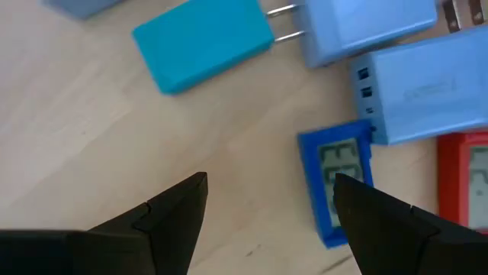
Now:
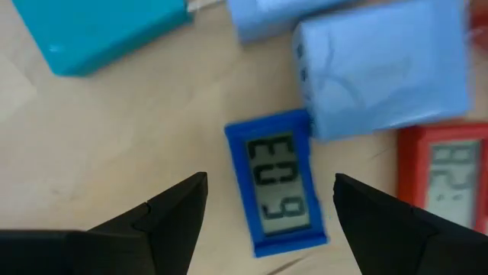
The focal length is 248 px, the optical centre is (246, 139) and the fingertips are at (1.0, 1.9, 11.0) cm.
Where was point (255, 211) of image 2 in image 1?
[325, 207]
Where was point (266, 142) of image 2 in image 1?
[334, 147]
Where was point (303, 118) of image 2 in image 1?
[365, 127]
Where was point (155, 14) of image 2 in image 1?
[251, 45]
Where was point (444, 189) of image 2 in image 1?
[482, 185]
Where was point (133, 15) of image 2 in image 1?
[233, 45]
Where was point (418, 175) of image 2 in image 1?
[460, 173]
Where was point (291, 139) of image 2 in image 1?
[354, 145]
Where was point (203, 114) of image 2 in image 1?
[276, 126]
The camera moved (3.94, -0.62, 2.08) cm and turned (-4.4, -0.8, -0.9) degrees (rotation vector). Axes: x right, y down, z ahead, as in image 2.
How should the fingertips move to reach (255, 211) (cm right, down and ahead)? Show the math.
Match in image 1: (325, 207)
Lens distortion: small
Corrected for the turn = (325, 207) rotated by (4.4, 0.8, 0.9) degrees = (326, 188)
Shift in x = 326 - 255 = 71 px
Pixels from centre = 326 - 246 = 80 px
Depth = (focal length · move right - pixels from centre · move ahead) / shift = (248 · 3.94 - 80 · 2.08) / 71 = (977.12 - 166.4) / 71 = 810.72 / 71 = 11.4 cm
Right of the camera = (x - centre x) · depth / focal length = (255 - 246) · 11.4 / 248 = 0.4 cm
Down from the camera = (y - centre y) · depth / focal length = (211 - 139) · 11.4 / 248 = 3.3 cm
Offset = (right, down, depth) - fingertips = (0.4, 3.3, 11.4) - (1.0, 1.9, 11.0) = (-0.6, 1.4, 0.4) cm
Would the fingertips close on that exact spot? maybe
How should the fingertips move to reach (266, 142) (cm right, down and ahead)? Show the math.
Match in image 1: (334, 147)
Lens distortion: small
Corrected for the turn = (334, 147) rotated by (4.4, 0.8, 0.9) degrees = (338, 129)
Shift in x = 338 - 266 = 72 px
Pixels from centre = 338 - 246 = 92 px
Depth = (focal length · move right - pixels from centre · move ahead) / shift = (248 · 3.94 - 92 · 2.08) / 72 = (977.12 - 191.36) / 72 = 785.76 / 72 = 10.9 cm
Right of the camera = (x - centre x) · depth / focal length = (266 - 246) · 10.9 / 248 = 0.9 cm
Down from the camera = (y - centre y) · depth / focal length = (142 - 139) · 10.9 / 248 = 0.1 cm
Offset = (right, down, depth) - fingertips = (0.9, 0.1, 10.9) - (1.0, 1.9, 11.0) = (-0.1, -1.8, -0.1) cm
Would the fingertips close on that exact spot? maybe
